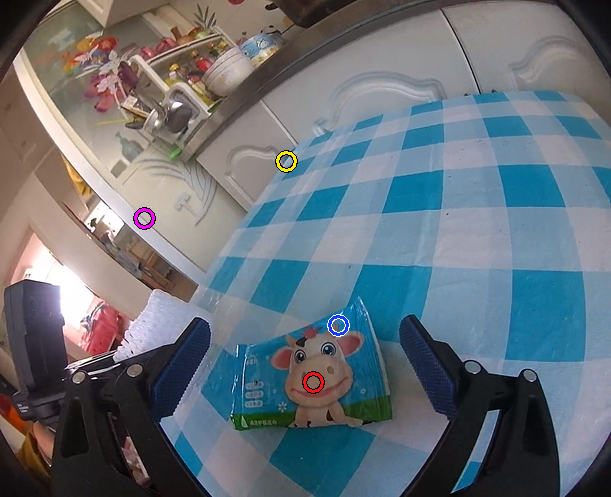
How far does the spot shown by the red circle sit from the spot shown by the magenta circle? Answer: 31.7 in.
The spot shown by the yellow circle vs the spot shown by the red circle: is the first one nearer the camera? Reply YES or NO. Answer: NO.
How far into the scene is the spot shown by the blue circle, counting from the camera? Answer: 5.8 in.
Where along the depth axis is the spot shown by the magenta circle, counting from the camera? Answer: 26.2 in.
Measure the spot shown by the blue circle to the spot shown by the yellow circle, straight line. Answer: 16.1 in.
